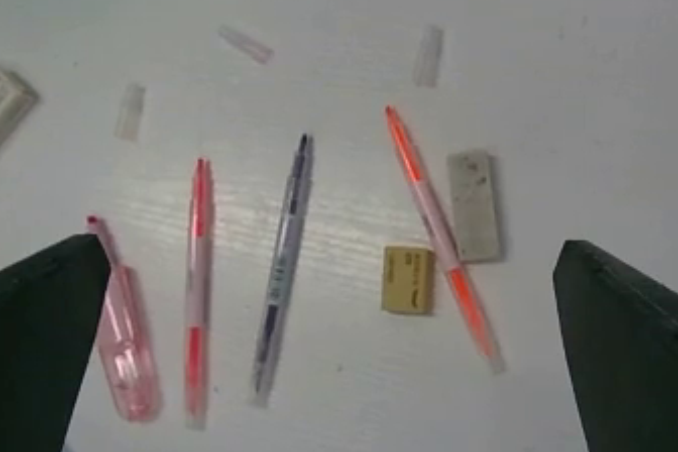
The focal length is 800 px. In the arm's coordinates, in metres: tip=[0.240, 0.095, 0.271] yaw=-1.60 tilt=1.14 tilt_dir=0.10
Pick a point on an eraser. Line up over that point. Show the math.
Eraser: at (471, 180)
Going straight down, the gripper lands at: (493, 319)
Gap right in the picture ≈ -0.007 m
Gap up in the picture ≈ 0.068 m
Picture right, in the arm's axes = (cos(yaw), sin(yaw)) = (cos(-1.60), sin(-1.60)) = (-0.029, -1.000)
Picture up, in the arm's axes = (-sin(yaw), cos(yaw)) = (1.000, -0.029)
Move = gap right * picture right + gap up * picture up = -0.007 * (-0.029, -1.000) + 0.068 * (1.000, -0.029) = (0.068, 0.005) m
Target = tip + move = (0.240, 0.095) + (0.068, 0.005) = (0.308, 0.100) m
Distance to move = sqrt(0.068^2 + 0.005^2) = 0.068 m
Lined up before moving (within 0.02 m)? 0.068 >= 0.02, so no
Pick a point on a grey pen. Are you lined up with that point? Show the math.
Grey pen: at (301, 172)
Going straight down, the gripper lands at: (493, 319)
Gap right in the picture ≈ -0.099 m
Gap up in the picture ≈ 0.079 m
Picture right, in the arm's axes = (cos(yaw), sin(yaw)) = (cos(-1.60), sin(-1.60)) = (-0.029, -1.000)
Picture up, in the arm's axes = (-sin(yaw), cos(yaw)) = (1.000, -0.029)
Move = gap right * picture right + gap up * picture up = -0.099 * (-0.029, -1.000) + 0.079 * (1.000, -0.029) = (0.082, 0.097) m
Target = tip + move = (0.240, 0.095) + (0.082, 0.097) = (0.322, 0.192) m
Distance to move = sqrt(0.082^2 + 0.097^2) = 0.127 m
Lined up (within 0.02 m)? 0.127 >= 0.02, so no
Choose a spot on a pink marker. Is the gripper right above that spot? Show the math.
Pink marker: at (122, 331)
Going straight down, the gripper lands at: (493, 319)
Gap right in the picture ≈ -0.200 m
Gap up in the picture ≈ -0.005 m
Picture right, in the arm's axes = (cos(yaw), sin(yaw)) = (cos(-1.60), sin(-1.60)) = (-0.029, -1.000)
Picture up, in the arm's axes = (-sin(yaw), cos(yaw)) = (1.000, -0.029)
Move = gap right * picture right + gap up * picture up = -0.200 * (-0.029, -1.000) + (-0.005) * (1.000, -0.029) = (0.001, 0.200) m
Target = tip + move = (0.240, 0.095) + (0.001, 0.200) = (0.241, 0.295) m
Distance to move = sqrt(0.001^2 + 0.200^2) = 0.200 m
Lined up (within 0.02 m)? 0.200 >= 0.02, so no
